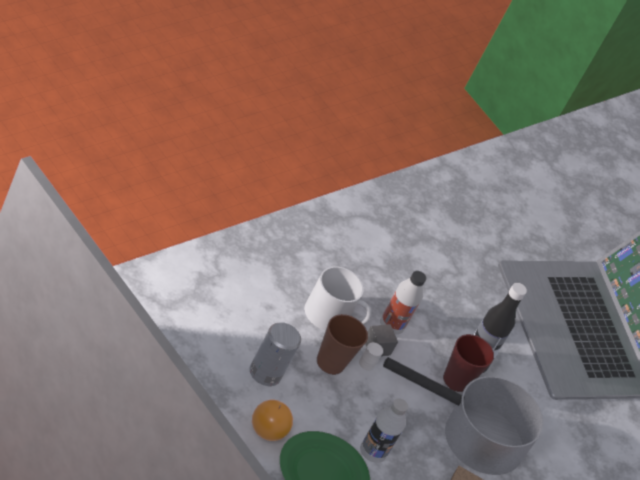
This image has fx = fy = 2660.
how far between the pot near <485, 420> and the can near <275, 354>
About 0.48 meters.

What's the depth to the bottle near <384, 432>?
About 4.99 meters.

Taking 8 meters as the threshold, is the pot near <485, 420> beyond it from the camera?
Nope.

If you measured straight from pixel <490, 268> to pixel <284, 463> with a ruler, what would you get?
About 0.78 meters.

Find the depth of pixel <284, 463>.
About 4.96 meters.

